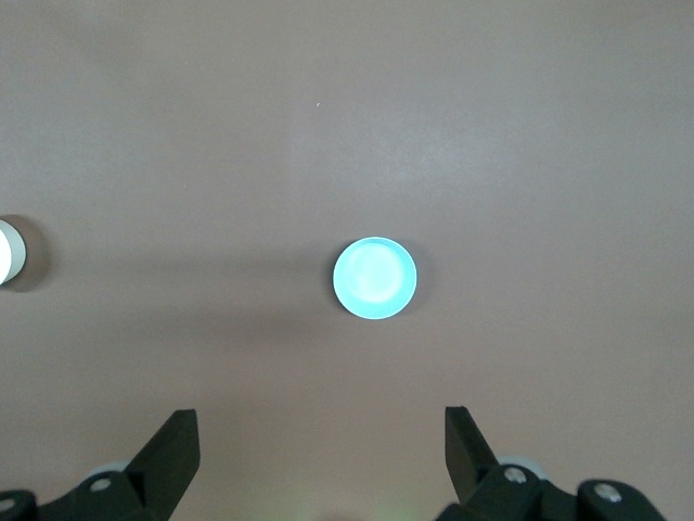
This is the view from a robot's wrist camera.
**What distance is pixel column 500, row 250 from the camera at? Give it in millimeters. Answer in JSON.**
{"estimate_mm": 632}

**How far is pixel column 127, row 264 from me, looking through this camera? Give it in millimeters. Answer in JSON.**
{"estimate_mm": 639}

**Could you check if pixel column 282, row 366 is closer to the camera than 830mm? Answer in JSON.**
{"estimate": true}

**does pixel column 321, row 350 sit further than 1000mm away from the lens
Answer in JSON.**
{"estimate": false}

